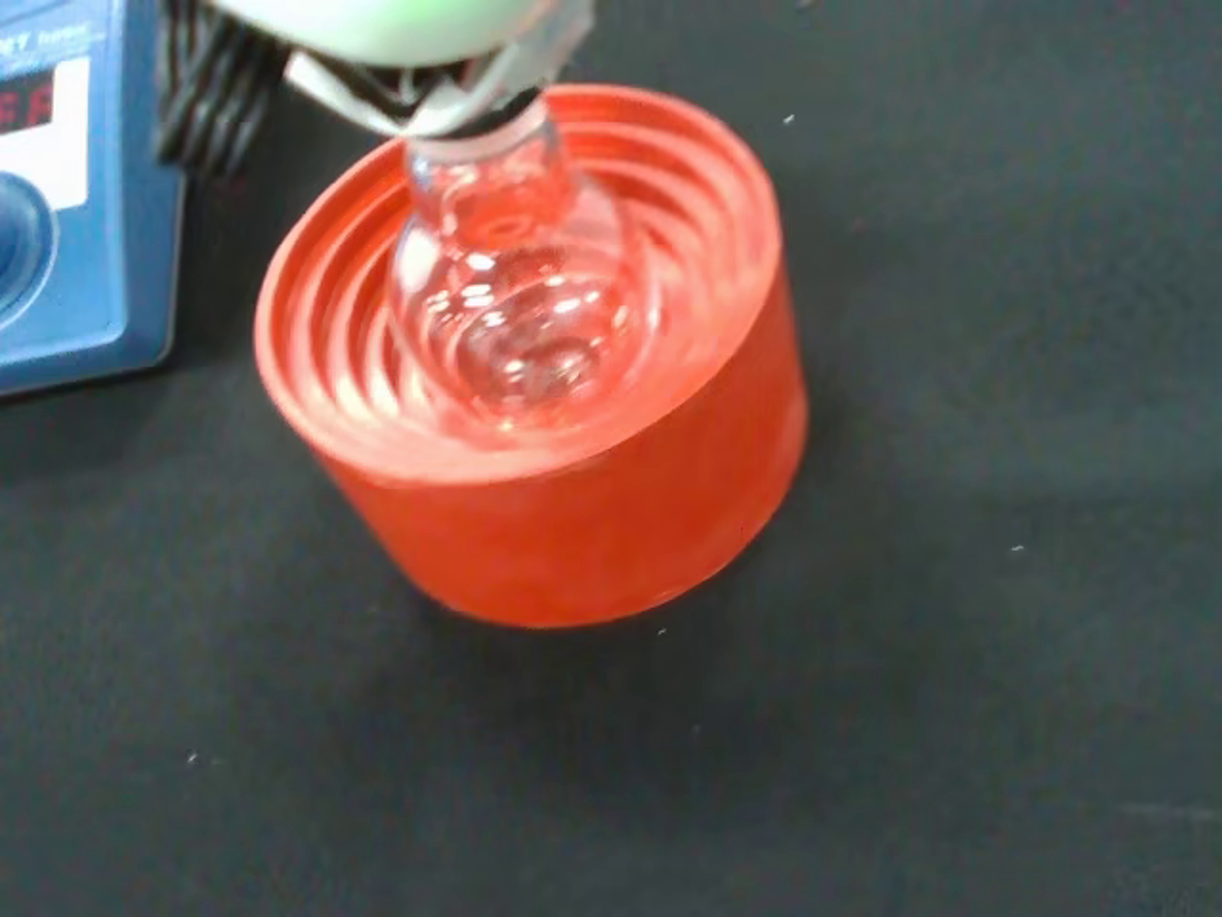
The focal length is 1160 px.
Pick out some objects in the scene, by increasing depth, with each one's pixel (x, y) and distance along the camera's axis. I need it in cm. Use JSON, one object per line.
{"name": "red flask stand", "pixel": [631, 514], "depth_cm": 19.1}
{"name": "blue electronic device", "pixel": [90, 220], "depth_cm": 26.3}

